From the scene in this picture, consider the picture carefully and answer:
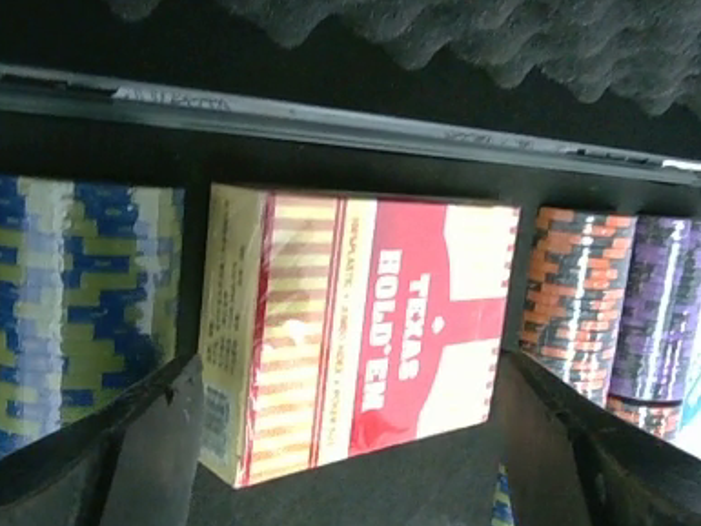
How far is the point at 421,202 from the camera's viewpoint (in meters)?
0.183

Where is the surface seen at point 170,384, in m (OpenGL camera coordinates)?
(-0.031, -0.021, -0.124)

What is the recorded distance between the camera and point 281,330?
0.529 feet

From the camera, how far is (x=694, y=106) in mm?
235

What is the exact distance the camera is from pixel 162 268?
147 mm

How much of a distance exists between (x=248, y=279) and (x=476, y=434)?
10.4cm

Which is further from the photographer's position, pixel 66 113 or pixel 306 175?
pixel 306 175

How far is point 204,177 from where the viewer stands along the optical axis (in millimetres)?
164

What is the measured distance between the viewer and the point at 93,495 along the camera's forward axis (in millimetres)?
87

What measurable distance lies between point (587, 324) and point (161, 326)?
5.44 inches

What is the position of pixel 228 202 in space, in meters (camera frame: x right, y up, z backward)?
(-0.027, 0.013, -0.160)

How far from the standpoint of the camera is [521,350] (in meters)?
0.232

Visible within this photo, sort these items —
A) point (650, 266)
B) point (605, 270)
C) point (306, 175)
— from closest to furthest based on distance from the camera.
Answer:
point (306, 175) < point (605, 270) < point (650, 266)

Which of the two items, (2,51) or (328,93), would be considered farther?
(328,93)

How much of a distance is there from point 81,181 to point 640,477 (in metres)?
0.108

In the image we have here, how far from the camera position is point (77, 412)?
0.459 ft

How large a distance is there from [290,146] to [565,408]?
0.311ft

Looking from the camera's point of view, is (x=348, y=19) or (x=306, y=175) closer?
(x=348, y=19)

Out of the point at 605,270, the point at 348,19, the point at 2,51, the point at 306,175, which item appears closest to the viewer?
the point at 2,51

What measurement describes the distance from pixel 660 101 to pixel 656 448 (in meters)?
0.152

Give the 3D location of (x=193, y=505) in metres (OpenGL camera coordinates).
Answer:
(-0.038, -0.058, -0.170)

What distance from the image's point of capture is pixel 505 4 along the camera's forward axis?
0.144 m

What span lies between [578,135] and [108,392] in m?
0.152
